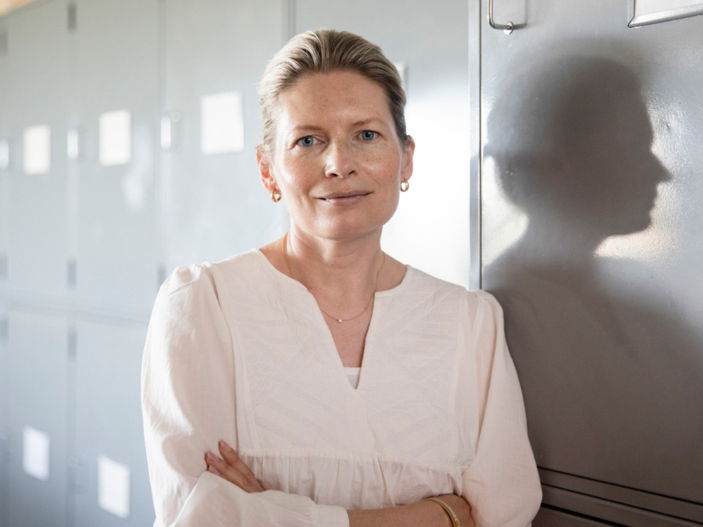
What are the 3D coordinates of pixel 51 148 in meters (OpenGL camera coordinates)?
(-1.24, 0.47, -2.84)

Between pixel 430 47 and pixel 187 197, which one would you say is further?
pixel 187 197

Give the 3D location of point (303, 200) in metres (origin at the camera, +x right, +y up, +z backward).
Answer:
(-0.09, 0.12, -1.30)

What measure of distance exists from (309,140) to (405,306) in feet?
1.24

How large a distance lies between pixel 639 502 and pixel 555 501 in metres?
0.17

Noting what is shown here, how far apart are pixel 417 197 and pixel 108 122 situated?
1.43m

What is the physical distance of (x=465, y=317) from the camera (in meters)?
1.36

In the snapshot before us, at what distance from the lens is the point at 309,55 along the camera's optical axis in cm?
129

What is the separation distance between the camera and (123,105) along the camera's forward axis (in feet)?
8.07

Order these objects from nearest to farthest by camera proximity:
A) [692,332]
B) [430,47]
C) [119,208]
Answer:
[692,332], [430,47], [119,208]

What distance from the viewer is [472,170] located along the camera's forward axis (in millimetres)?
1428

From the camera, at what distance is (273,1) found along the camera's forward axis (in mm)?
1905

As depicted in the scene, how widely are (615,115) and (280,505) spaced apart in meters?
0.87

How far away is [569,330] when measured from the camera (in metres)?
1.27

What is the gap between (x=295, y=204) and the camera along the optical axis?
1.31 meters

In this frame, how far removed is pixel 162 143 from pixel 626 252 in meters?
1.61

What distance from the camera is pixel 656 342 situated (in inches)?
45.5

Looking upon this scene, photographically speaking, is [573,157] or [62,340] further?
[62,340]

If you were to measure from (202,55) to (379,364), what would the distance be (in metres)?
1.28

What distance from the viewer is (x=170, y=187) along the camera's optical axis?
2.29 metres

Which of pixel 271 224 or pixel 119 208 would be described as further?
pixel 119 208

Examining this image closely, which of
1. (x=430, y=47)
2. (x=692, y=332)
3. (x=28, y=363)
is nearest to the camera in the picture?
(x=692, y=332)

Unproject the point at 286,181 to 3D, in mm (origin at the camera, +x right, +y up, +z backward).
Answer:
(-124, 156, -1314)
